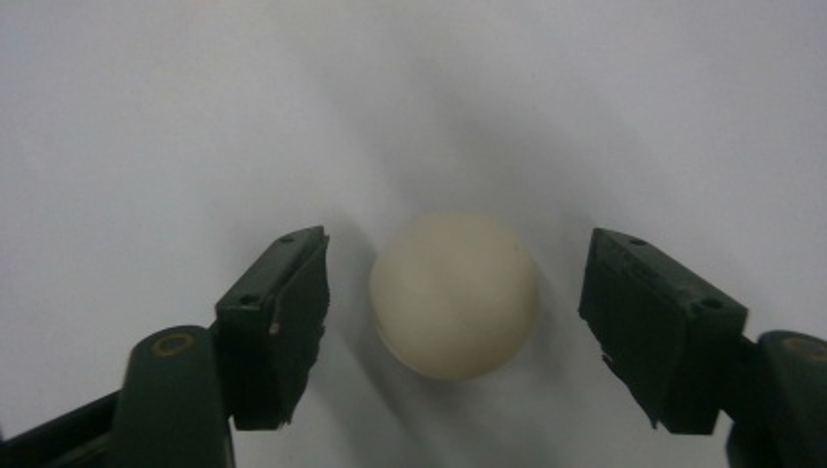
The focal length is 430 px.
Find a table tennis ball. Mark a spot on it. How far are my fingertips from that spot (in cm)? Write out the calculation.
Where the fingertips would meet: at (446, 258), depth ≈ 11.2 cm
Table tennis ball: at (455, 272), depth ≈ 9.0 cm
Ahead = object depth - fingertip depth = 9.0 - 11.2 = -2.2 cm
Right of the fingertips ≈ 0.0 cm
Down from the fingertips ≈ 0.2 cm
Total distance = √(ahead² + right² + down²) = √((-2.2)² + 0.0² + 0.2²) = 2.2 cm
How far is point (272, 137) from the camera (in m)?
0.128
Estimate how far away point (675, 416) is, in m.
0.070
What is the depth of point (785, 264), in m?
0.135
